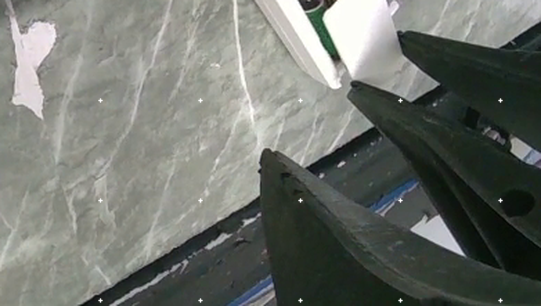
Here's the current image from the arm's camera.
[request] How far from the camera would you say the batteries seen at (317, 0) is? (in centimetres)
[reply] 21.2 cm
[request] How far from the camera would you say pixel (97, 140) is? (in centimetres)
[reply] 20.3 cm
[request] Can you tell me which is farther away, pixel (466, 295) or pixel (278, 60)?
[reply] Pixel (278, 60)
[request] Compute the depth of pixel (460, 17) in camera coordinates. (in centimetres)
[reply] 33.6 cm
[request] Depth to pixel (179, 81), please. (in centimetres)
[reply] 21.5 cm
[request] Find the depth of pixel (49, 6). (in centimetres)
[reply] 16.0 cm
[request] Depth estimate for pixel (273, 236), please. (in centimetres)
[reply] 13.8 cm
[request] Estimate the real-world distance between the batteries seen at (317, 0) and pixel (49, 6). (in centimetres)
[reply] 9.5 cm
